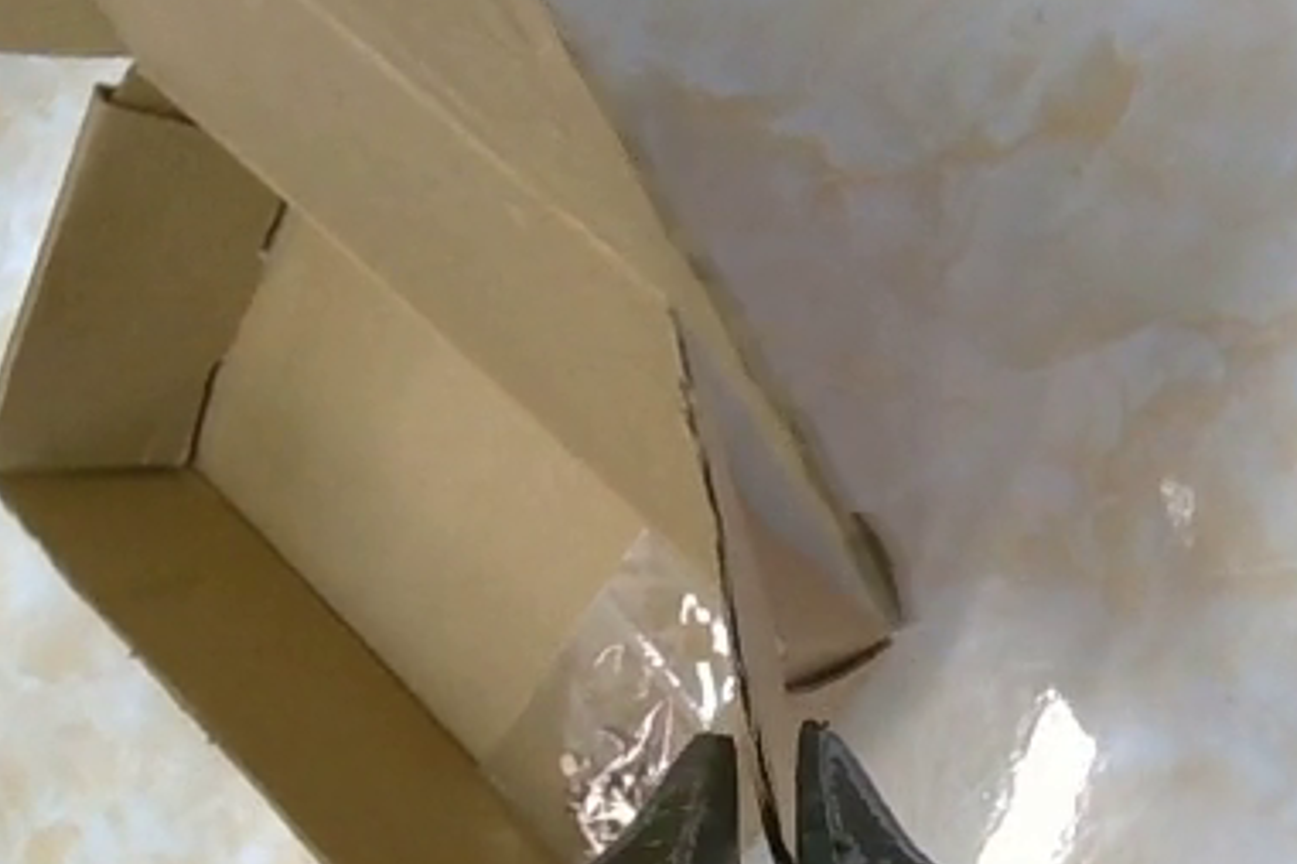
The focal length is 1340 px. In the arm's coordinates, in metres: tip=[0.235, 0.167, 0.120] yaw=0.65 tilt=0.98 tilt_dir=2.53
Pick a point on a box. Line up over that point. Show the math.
Box: pixel (373, 360)
Going straight down, the gripper lands at: (1016, 710)
Gap right in the image ≈ -0.147 m
Gap up in the image ≈ 0.075 m
Image right, in the arm's axes = (cos(yaw), sin(yaw)) = (cos(0.65), sin(0.65)) = (0.796, 0.605)
Image up, in the arm's axes = (-sin(yaw), cos(yaw)) = (-0.605, 0.796)
Move = gap right * image right + gap up * image up = -0.147 * (0.796, 0.605) + 0.075 * (-0.605, 0.796) = (-0.162, -0.029) m
Target = tip + move = (0.235, 0.167) + (-0.162, -0.029) = (0.073, 0.138) m
Length of the move = sqrt((-0.162)^2 + (-0.029)^2) = 0.165 m
Lined up already (within 0.02 m)? 0.165 >= 0.02, so no
